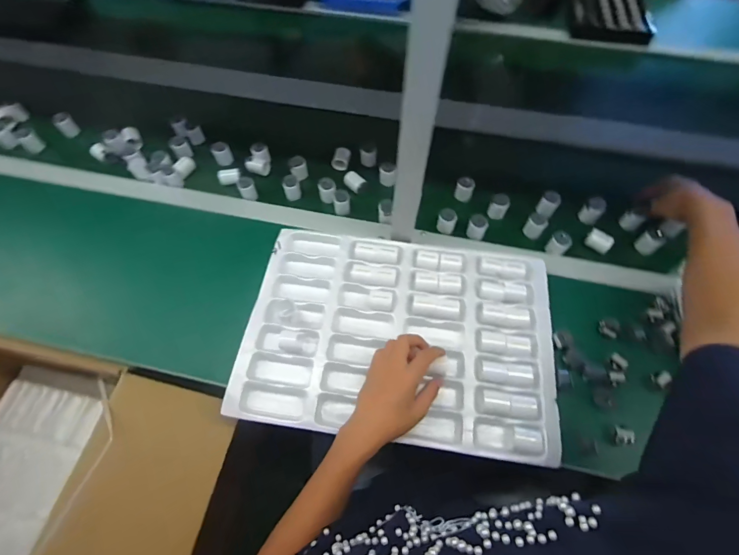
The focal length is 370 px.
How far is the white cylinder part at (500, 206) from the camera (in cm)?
69.0
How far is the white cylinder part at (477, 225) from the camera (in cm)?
66.2
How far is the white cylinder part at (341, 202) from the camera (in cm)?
70.9
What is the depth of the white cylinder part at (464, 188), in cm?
71.1
